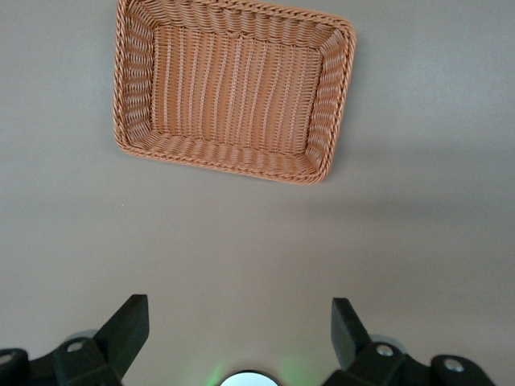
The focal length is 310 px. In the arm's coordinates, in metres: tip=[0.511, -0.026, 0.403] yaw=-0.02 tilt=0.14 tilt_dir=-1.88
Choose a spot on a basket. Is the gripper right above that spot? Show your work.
Basket: at (233, 86)
Going straight down, the gripper lands at: (263, 181)
Offset right in the picture ~ -0.046 m
Offset up in the picture ~ 0.159 m
Picture right, in the arm's axes = (cos(yaw), sin(yaw)) = (cos(-0.02), sin(-0.02)) = (1.000, -0.020)
Picture up, in the arm's axes = (-sin(yaw), cos(yaw)) = (0.020, 1.000)
Move = offset right * picture right + offset up * picture up = -0.046 * (1.000, -0.020) + 0.159 * (0.020, 1.000) = (-0.043, 0.160) m
Goal = tip + move = (0.511, -0.026) + (-0.043, 0.160) = (0.468, 0.134) m
Length of the move = sqrt((-0.043)**2 + 0.160**2) = 0.166 m
Lined up (within 0.02 m)? 0.166 >= 0.02, so no
